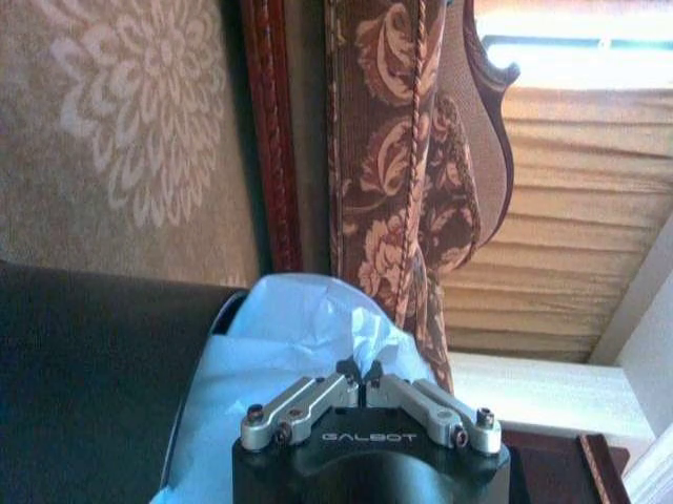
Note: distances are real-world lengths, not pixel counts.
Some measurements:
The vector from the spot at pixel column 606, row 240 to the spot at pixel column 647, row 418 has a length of 1.0 metres.
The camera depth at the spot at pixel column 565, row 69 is 2.1 metres.
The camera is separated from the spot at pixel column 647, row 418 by 2.3 metres.
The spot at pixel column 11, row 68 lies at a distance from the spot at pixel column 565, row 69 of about 2.5 metres.
